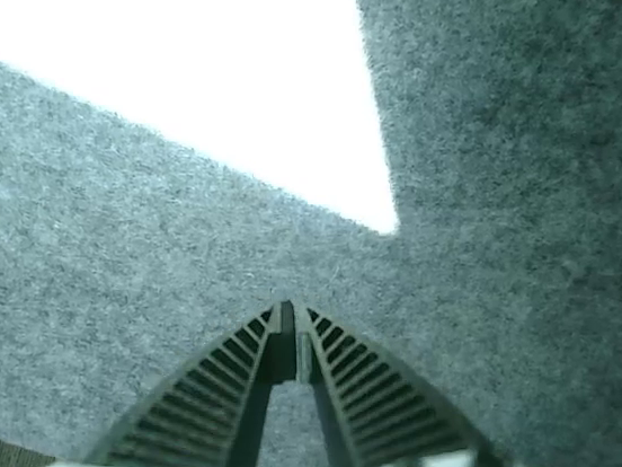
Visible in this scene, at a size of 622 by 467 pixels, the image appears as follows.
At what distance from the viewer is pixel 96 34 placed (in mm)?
196

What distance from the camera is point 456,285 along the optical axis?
22.0 cm

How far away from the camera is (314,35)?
19.1 centimetres

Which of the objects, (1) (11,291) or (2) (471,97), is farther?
(1) (11,291)

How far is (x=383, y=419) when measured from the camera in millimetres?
89

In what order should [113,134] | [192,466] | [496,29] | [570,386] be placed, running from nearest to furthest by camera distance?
[192,466] → [496,29] → [113,134] → [570,386]

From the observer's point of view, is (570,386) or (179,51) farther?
(570,386)

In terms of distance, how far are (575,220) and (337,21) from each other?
4.91 inches

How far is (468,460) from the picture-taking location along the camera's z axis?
77 millimetres

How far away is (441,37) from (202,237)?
12.5 centimetres

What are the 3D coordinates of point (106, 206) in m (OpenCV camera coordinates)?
(-0.087, -0.011, 0.218)

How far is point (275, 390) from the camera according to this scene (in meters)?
0.243

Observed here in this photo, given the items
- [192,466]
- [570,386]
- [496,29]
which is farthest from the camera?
[570,386]

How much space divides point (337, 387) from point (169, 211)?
0.461 ft

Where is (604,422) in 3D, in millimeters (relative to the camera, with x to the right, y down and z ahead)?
(139, 90, 239)

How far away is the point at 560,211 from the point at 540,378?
0.080 metres

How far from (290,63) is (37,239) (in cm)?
13.3

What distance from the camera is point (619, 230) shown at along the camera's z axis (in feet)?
0.684

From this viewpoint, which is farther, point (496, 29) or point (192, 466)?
point (496, 29)

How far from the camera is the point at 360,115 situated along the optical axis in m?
0.200

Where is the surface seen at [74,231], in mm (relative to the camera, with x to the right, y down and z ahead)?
(-102, -1, 223)

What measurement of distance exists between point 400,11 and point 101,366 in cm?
20.4

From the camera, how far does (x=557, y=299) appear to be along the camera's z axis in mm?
219
